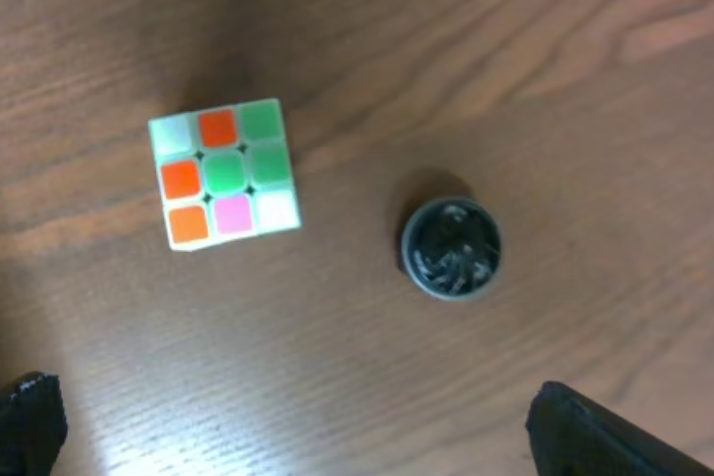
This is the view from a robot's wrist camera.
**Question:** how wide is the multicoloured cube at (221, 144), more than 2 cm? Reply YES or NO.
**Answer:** YES

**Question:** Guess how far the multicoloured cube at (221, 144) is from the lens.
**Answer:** 0.220 m

